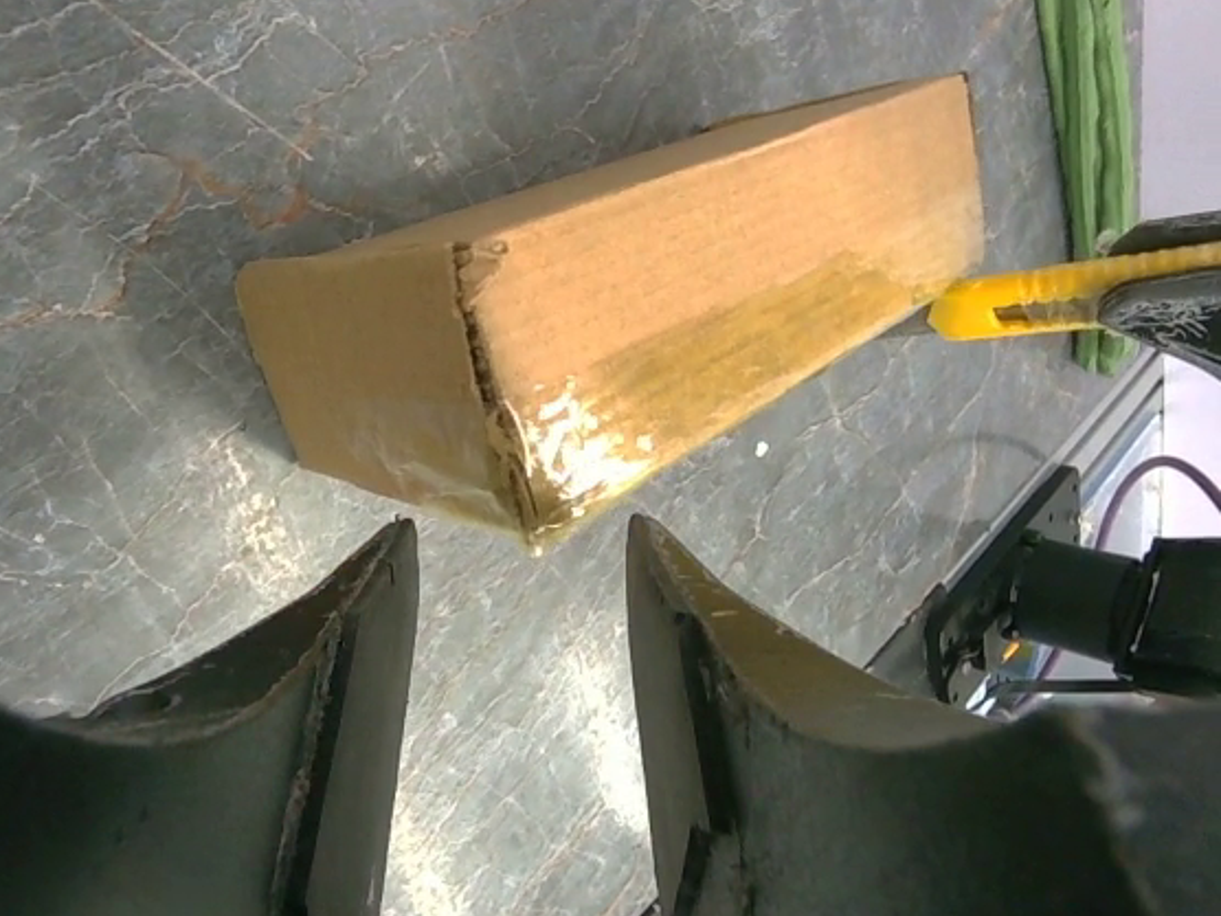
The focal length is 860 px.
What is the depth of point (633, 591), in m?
0.142
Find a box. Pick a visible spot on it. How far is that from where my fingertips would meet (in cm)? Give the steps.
Where the fingertips would meet: at (518, 543), depth ≈ 14.9 cm
Box: at (501, 361), depth ≈ 13.9 cm
Ahead = object depth - fingertip depth = 13.9 - 14.9 = -1.0 cm
Right of the fingertips ≈ -0.2 cm
Down from the fingertips ≈ -3.1 cm
Distance = √(ahead² + right² + down²) = √((-1.0)² + (-0.2)² + (-3.1)²) = 3.3 cm
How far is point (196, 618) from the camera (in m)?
0.208
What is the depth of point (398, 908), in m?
0.260
